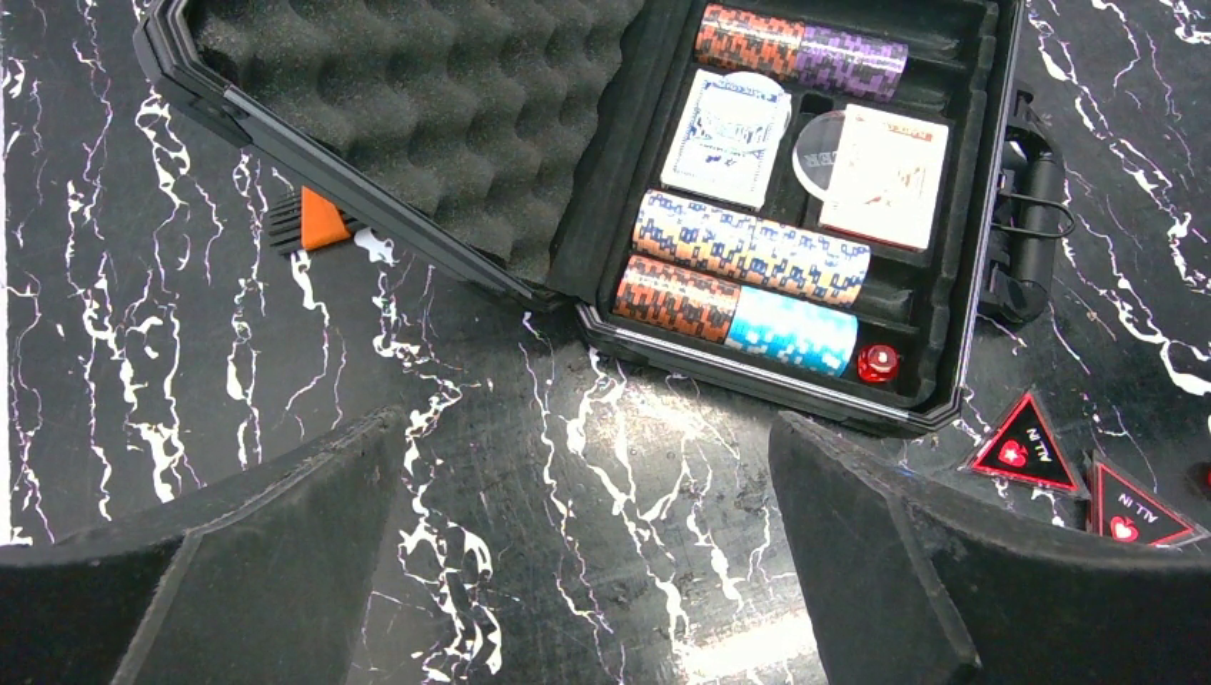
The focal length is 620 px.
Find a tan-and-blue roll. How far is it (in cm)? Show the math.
Location: (780, 257)
Endpoints: (637, 219), (864, 279)
Size in pixels = sqrt((864 - 637)**2 + (279 - 219)**2) = 235 px
True size ~ 13.4 cm
Depth = focal length * true size / size in pixels = 620 * 13.4 / 235 = 35.4 cm
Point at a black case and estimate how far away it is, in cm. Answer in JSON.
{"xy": [644, 93], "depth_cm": 37.3}
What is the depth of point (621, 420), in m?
0.380
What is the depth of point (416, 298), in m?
0.408
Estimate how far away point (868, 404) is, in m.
0.327
